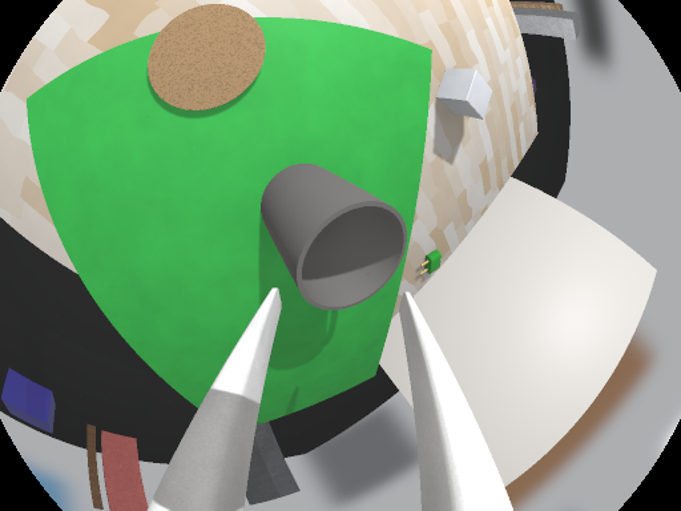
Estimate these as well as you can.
Ignoring sideways offset, the coaster at x=206, y=56 is ahead of the fingertips along the gripper's axis by 8.4 cm.
Along where the gripper points, the separation between its tips and the cube at x=464, y=92 is 17.2 cm.
From the hand's current position, the cube at x=464, y=92 is to the right.
Seen from the camera, the mug at x=342, y=246 lies at a depth of 21.3 cm.
